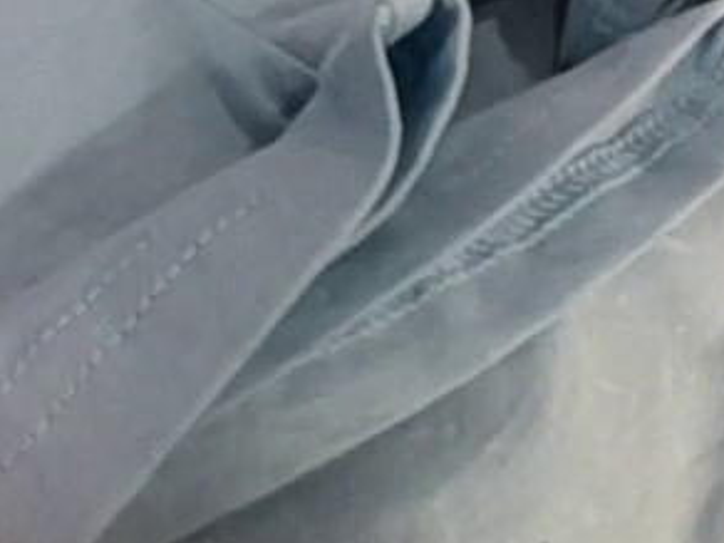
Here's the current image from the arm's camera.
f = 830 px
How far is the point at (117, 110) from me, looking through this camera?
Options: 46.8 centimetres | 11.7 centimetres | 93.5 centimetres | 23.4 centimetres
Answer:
11.7 centimetres
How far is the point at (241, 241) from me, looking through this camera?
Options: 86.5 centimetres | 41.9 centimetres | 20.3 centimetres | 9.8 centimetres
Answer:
9.8 centimetres
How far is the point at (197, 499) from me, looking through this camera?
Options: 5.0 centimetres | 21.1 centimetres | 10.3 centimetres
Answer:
10.3 centimetres
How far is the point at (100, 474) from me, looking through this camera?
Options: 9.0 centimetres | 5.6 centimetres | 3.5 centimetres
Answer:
9.0 centimetres
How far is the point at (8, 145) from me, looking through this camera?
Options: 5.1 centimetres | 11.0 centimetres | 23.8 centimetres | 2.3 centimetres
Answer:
11.0 centimetres
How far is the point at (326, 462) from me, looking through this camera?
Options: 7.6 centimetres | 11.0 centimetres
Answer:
11.0 centimetres
